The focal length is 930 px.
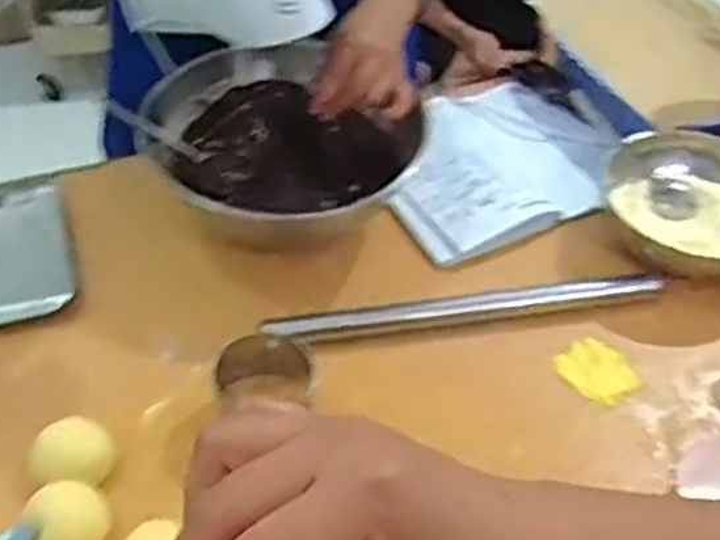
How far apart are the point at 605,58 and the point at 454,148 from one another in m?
0.23

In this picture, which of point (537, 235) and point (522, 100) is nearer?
point (537, 235)

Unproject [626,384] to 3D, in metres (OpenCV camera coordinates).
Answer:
(0.219, 0.094, 0.775)

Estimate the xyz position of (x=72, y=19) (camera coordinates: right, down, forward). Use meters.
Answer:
(-0.648, -0.567, 2.068)

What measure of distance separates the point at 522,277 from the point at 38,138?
169.3 cm

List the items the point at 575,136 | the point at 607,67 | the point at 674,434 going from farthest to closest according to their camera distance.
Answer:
the point at 607,67, the point at 575,136, the point at 674,434

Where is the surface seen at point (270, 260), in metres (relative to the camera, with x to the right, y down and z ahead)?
(-0.083, -0.009, 0.861)

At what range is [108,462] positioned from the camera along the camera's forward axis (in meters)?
0.70

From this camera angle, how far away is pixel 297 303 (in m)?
0.85

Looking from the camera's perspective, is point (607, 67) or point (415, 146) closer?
point (415, 146)

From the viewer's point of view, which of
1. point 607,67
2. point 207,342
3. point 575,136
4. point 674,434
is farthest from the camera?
point 607,67

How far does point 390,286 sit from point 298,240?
0.316 feet

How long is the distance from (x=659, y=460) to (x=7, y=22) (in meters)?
1.88

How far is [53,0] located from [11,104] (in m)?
0.29

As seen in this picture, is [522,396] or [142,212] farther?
[142,212]

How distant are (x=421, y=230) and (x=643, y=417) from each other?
0.874ft

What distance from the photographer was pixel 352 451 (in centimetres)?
26.2

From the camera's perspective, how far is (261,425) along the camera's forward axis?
28.2 centimetres

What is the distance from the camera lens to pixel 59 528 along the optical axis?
0.66m

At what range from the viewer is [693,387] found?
776 millimetres

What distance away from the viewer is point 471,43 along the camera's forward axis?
2.09 m

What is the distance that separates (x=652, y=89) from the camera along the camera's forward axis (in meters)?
1.07

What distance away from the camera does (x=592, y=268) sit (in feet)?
2.84
